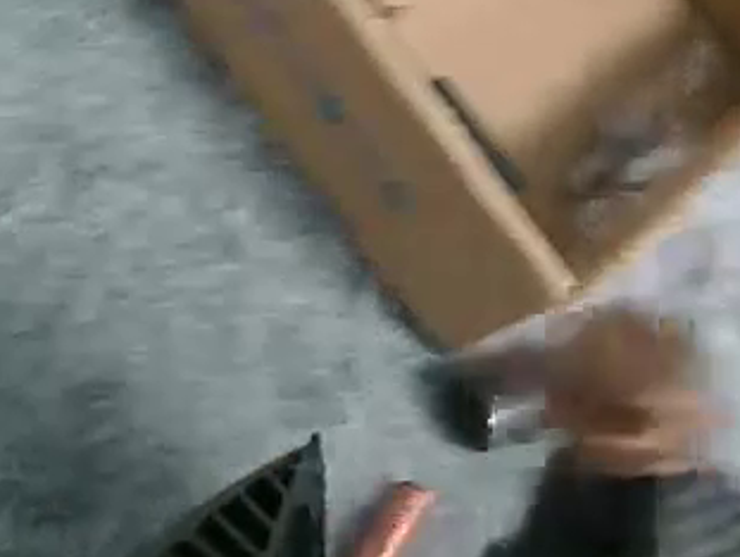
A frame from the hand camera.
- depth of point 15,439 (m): 0.197
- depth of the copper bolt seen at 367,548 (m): 0.215
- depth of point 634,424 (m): 0.110
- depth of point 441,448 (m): 0.231
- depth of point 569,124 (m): 0.266
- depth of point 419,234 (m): 0.217
